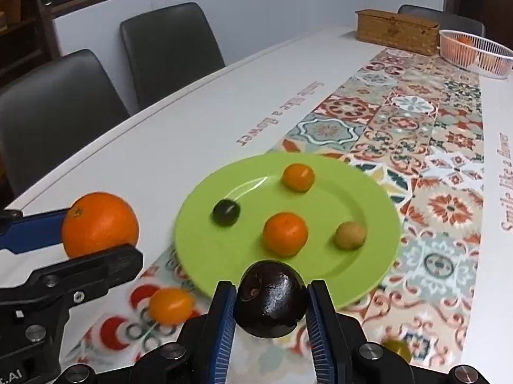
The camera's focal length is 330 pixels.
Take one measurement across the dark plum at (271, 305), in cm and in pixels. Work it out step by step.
True size ≈ 2.9 cm
Edges: (265, 338), (280, 261)
Apparent size = √((280 − 265)² + (338 − 261)²) = 78 px
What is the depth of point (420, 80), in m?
0.655
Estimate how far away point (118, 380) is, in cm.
6.9
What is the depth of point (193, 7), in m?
1.057
